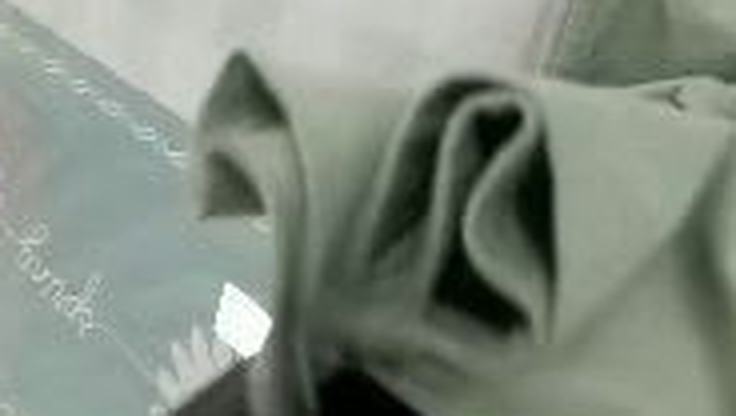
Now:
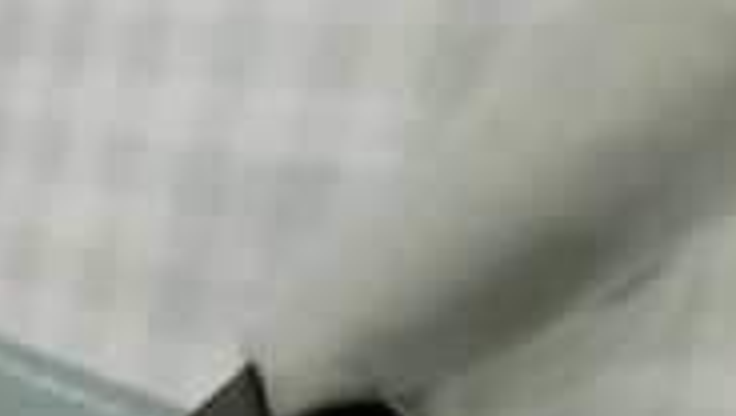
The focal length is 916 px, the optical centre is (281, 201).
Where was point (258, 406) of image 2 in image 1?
on the gripper
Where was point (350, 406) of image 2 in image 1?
on the gripper
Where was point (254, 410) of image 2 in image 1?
on the gripper
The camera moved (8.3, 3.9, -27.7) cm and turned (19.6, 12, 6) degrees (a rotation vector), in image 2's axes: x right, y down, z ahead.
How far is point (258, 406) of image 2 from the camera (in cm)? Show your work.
In image 1: it moves with the camera, so can't triangulate
Depth by eye ≈ 16.5 cm
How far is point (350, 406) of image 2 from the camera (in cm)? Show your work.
In image 1: it moves with the camera, so can't triangulate
Depth by eye ≈ 16.5 cm
